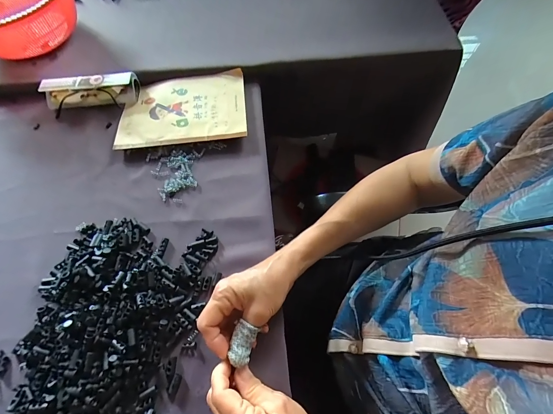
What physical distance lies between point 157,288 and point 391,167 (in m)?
0.34

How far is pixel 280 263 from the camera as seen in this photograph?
0.29m

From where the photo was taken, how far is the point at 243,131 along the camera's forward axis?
423 millimetres

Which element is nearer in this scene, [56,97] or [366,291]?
[366,291]

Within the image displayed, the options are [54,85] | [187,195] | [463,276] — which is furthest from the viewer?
[54,85]

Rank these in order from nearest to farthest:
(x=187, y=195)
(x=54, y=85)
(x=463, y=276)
(x=463, y=276), (x=187, y=195), (x=54, y=85)

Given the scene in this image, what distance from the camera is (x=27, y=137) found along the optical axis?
44.3 cm

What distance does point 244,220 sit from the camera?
1.236 ft

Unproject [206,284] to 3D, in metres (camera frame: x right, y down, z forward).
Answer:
(-0.088, 0.098, 0.335)

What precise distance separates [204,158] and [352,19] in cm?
55.2

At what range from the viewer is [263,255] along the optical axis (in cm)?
35.6

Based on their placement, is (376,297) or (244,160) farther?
(244,160)

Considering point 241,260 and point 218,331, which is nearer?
point 218,331

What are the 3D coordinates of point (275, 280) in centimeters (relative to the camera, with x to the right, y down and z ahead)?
(-0.2, 7.8, 28.1)

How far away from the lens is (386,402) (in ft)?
0.93

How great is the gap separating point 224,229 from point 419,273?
243 mm

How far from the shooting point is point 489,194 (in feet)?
0.81

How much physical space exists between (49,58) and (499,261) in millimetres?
735

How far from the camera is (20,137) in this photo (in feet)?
1.46

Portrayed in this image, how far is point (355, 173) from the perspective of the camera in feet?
2.69

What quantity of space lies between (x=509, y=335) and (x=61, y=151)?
590 mm

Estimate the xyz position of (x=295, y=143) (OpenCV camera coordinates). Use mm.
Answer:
(52, -182, 779)

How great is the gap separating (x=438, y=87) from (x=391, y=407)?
0.58 metres
